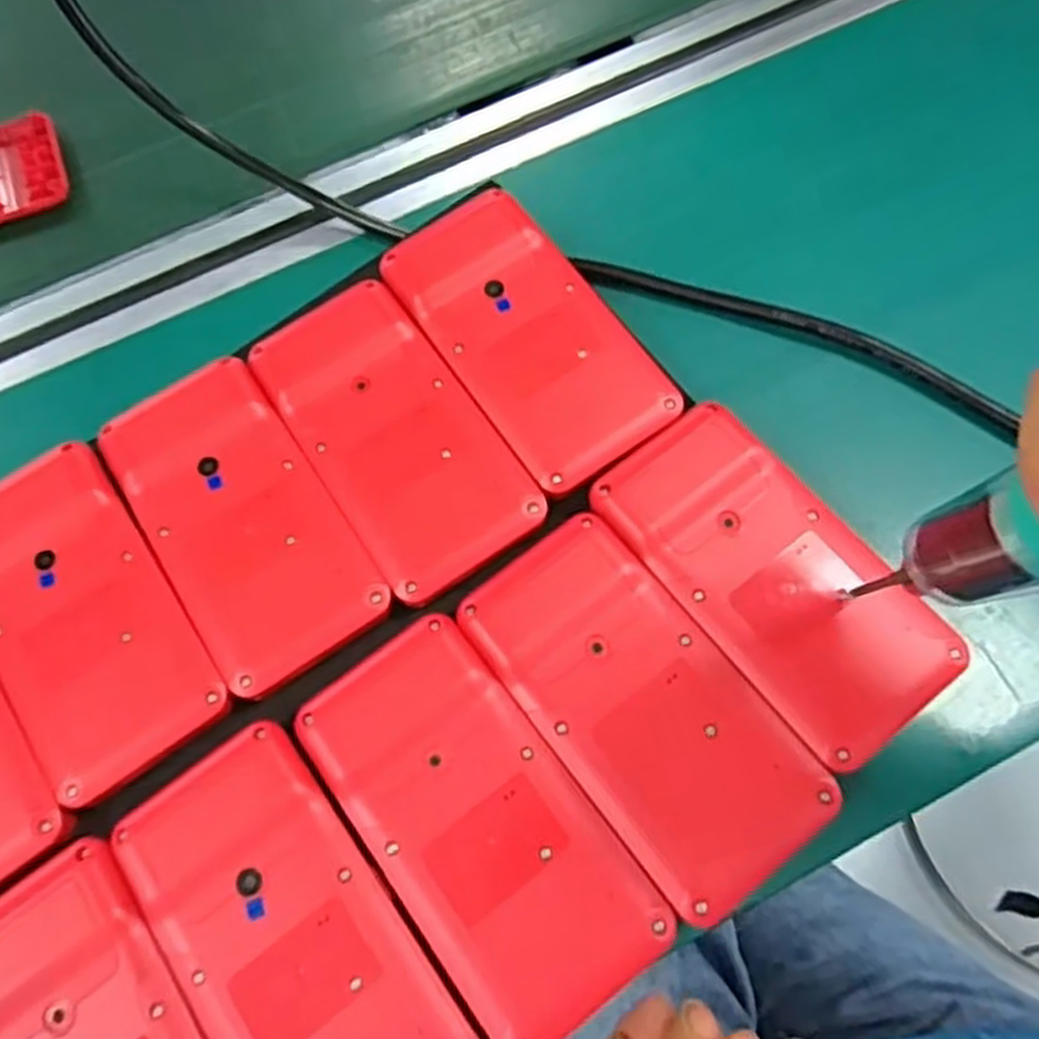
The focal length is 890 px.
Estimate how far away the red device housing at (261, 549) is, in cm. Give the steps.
Endpoints: (166, 389), (319, 659)
Physical size ≈ 11.0 cm
Size in the image = √((319 - 166)² + (659 - 389)²) = 310 px
Depth = focal length × physical size / size in the image = 890 × 11.0 / 310 = 31.6 cm
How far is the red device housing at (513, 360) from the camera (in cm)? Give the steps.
Endpoints: (441, 217), (624, 456)
Physical size ≈ 11.3 cm
Size in the image = √((624 - 441)² + (456 - 217)²) = 301 px
Depth = focal length × physical size / size in the image = 890 × 11.3 / 301 = 33.4 cm
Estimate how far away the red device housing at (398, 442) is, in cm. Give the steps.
Endpoints: (317, 306), (484, 563)
Physical size ≈ 11.2 cm
Size in the image = √((484 - 317)² + (563 - 306)²) = 306 px
Depth = focal length × physical size / size in the image = 890 × 11.2 / 306 = 32.6 cm
